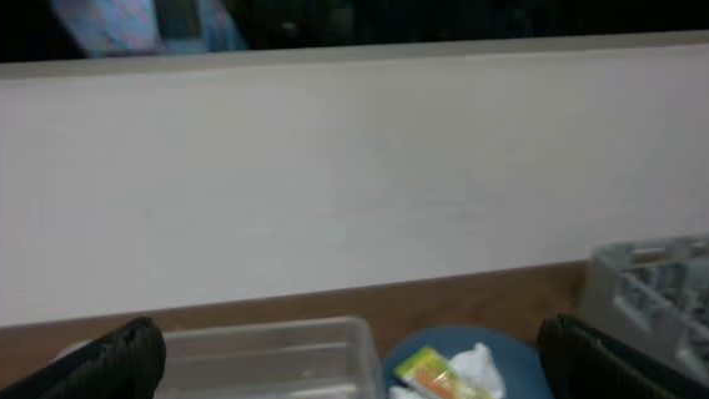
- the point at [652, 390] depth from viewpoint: 0.06 meters
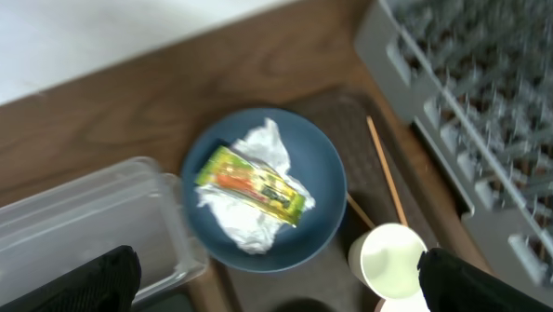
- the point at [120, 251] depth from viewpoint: 0.09 meters
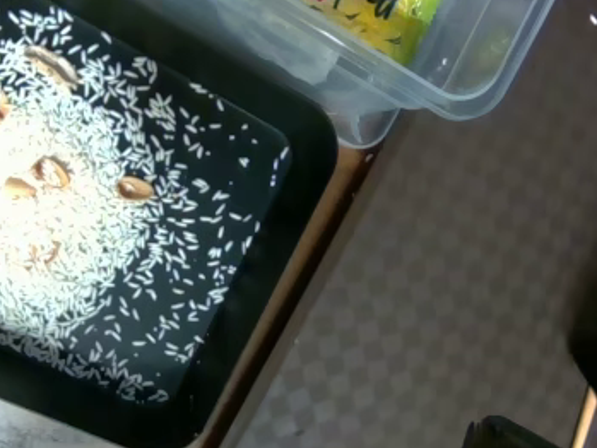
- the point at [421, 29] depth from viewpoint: 0.28 meters
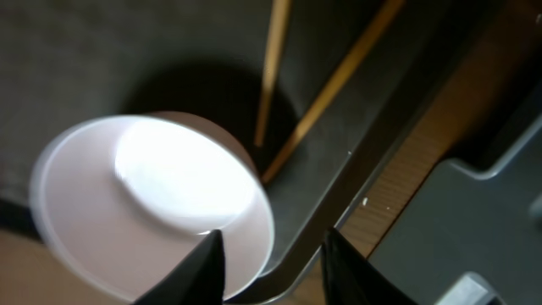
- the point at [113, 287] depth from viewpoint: 0.16 meters
